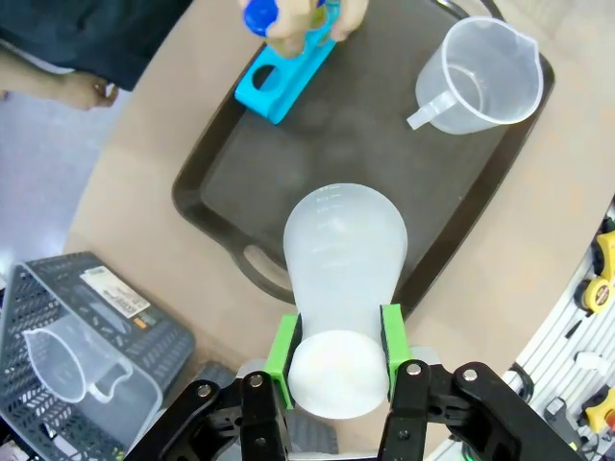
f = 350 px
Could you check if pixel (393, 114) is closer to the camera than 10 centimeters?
No.
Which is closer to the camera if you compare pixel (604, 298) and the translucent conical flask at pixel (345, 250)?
The translucent conical flask at pixel (345, 250) is closest.
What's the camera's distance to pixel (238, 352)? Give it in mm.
410 millimeters, roughly.
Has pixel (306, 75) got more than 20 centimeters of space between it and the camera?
Yes.
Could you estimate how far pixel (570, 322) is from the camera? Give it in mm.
Approximately 507 millimeters.
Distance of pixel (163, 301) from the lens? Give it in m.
That's 0.406 meters.
